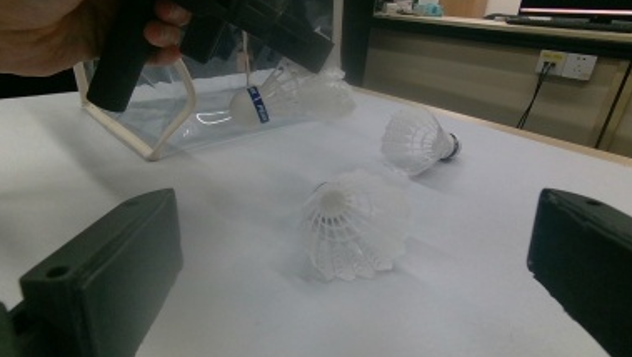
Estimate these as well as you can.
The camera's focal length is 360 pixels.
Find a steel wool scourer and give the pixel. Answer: Not in frame
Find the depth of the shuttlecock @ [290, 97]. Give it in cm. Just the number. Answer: 24.6
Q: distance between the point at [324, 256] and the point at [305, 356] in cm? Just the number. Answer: 6.6
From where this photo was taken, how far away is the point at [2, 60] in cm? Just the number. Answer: 19.6
